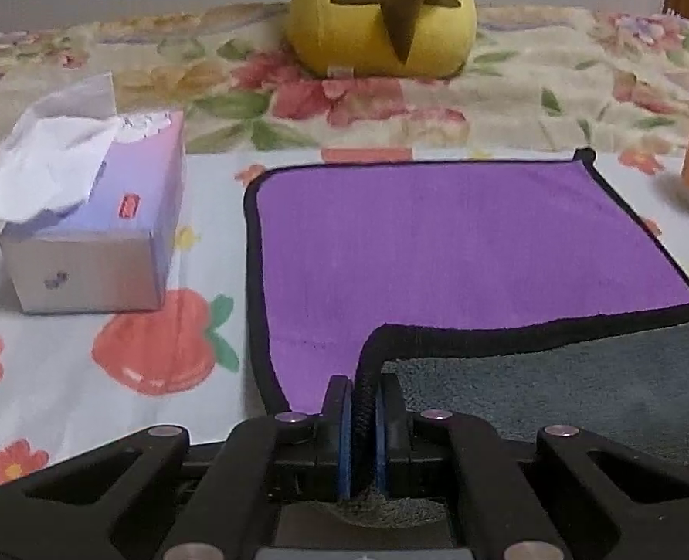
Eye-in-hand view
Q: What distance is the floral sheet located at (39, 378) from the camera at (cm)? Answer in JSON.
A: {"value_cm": 26.8}
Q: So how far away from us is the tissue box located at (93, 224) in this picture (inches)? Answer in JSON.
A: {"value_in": 11.0}
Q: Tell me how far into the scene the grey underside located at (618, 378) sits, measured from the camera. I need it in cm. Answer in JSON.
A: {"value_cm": 20.0}
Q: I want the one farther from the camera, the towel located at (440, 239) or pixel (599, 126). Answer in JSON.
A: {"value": "pixel (599, 126)"}
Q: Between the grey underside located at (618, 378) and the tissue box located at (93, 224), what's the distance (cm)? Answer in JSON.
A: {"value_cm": 25.7}
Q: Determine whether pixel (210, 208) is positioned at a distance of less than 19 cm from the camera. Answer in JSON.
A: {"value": false}
